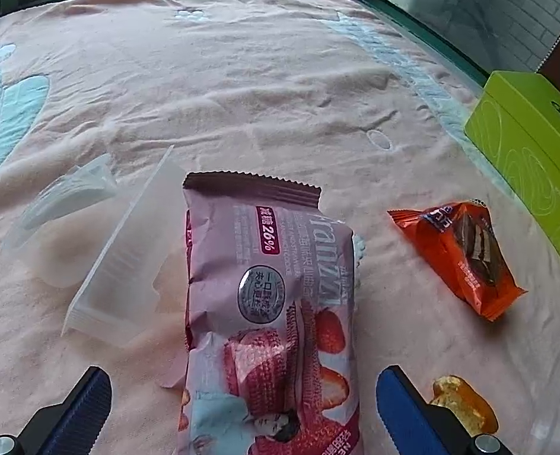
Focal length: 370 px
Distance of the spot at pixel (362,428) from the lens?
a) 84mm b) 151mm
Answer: b) 151mm
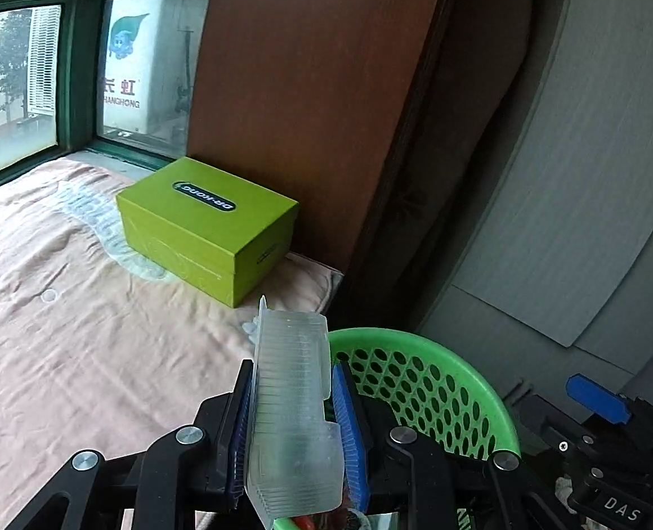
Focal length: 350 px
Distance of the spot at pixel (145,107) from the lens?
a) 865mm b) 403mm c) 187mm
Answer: a) 865mm
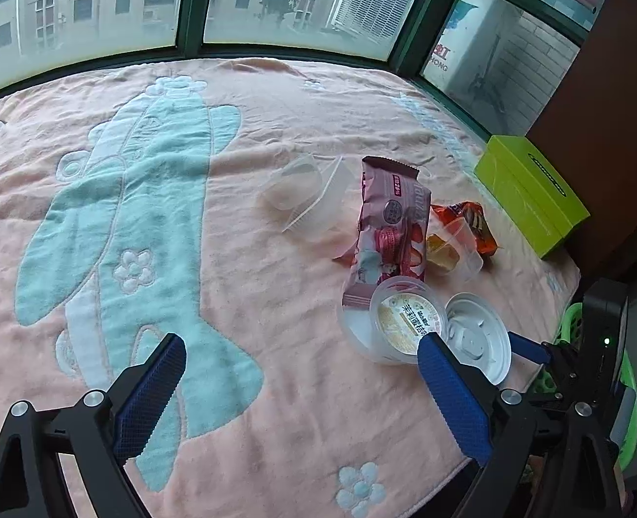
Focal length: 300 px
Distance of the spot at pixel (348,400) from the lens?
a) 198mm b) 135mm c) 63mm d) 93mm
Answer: a) 198mm
